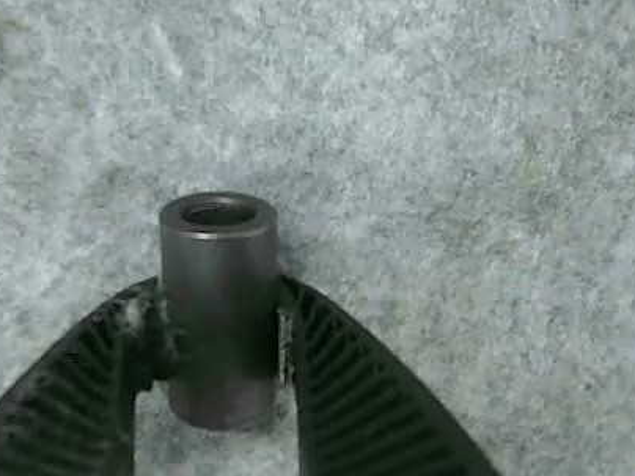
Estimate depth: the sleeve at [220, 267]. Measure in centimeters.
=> It's 10.6 centimeters away.
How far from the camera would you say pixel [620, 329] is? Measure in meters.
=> Estimated at 0.148 meters.
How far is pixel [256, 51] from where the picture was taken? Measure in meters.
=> The camera is 0.122 meters from pixel [256, 51].
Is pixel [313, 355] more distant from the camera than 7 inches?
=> no
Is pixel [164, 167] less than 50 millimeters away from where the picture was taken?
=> no
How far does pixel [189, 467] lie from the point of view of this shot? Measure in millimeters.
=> It's roughly 129 millimeters from the lens.
